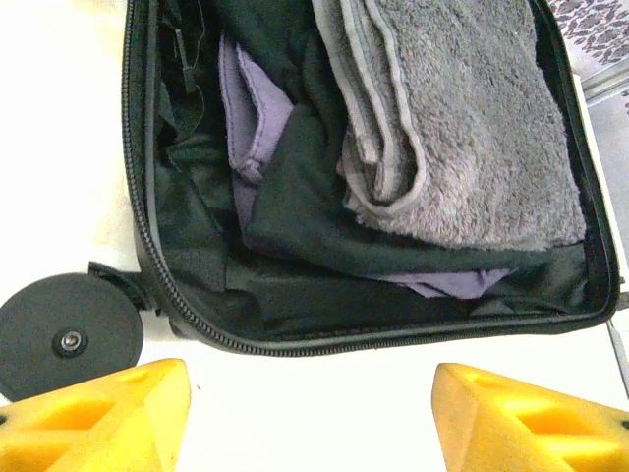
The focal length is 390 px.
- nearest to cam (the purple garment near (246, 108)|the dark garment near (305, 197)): dark garment
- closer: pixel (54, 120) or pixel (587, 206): pixel (54, 120)
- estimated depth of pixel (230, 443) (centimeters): 22.4
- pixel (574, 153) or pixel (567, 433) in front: pixel (567, 433)
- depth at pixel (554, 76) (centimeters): 35.8
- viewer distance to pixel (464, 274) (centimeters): 32.1
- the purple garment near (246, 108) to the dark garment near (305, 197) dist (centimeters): 7.1
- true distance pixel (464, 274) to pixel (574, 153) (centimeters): 15.1
